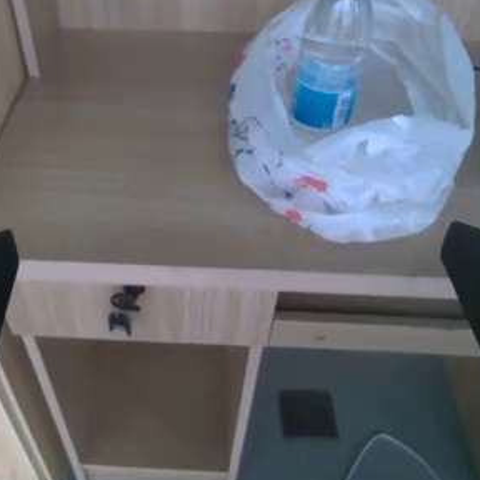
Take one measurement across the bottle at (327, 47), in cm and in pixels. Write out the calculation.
Real size: about 6.0 cm
Edges: (302, 43), (366, 54)
Apparent size = sqrt((366 - 302)^2 + (54 - 43)^2) = 65 px
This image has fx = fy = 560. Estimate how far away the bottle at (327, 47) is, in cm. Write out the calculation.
Depth = focal length * real size / apparent size = 560 * 6.0 / 65 = 51.7 cm
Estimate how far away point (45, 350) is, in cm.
69.1
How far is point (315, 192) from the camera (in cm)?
48.6
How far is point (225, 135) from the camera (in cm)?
62.9
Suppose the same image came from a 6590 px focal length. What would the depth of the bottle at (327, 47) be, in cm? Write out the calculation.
Depth = focal length * real size / apparent size = 6590 * 6.0 / 65 = 608.3 cm
